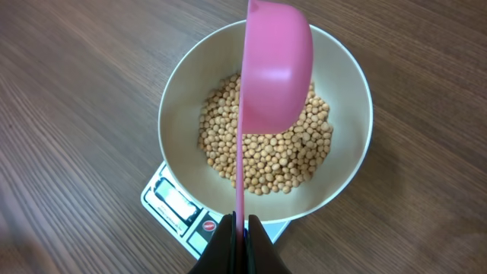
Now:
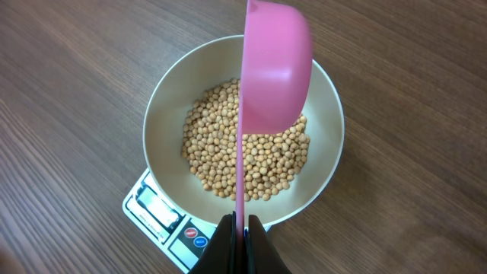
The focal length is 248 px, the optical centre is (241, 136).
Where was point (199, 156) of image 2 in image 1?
[216, 147]
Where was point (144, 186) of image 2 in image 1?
[161, 178]
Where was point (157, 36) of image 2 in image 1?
[171, 25]
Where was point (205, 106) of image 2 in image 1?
[222, 96]
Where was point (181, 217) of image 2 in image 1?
[199, 210]
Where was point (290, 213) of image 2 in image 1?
[311, 208]
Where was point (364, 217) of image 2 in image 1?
[392, 211]
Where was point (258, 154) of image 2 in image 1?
[277, 144]
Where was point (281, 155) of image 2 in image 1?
[303, 145]
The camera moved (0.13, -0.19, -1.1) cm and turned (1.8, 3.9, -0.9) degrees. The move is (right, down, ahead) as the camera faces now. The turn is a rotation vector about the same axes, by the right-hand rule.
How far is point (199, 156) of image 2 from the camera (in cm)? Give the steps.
Same point in image 1: (216, 147)
Lens distortion: small
Without the rotation = (216, 147) rotated by (-1.8, -3.9, 0.9) degrees = (199, 154)
Shift in y = 154 - 156 = -2 px, too small to triangulate
Depth: about 25.4 cm
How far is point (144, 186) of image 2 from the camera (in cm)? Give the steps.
Same point in image 1: (161, 178)
Lens distortion: small
Without the rotation = (161, 178) rotated by (-1.8, -3.9, 0.9) degrees = (141, 186)
Shift in x = 141 - 144 = -3 px, too small to triangulate
Depth: about 28.8 cm
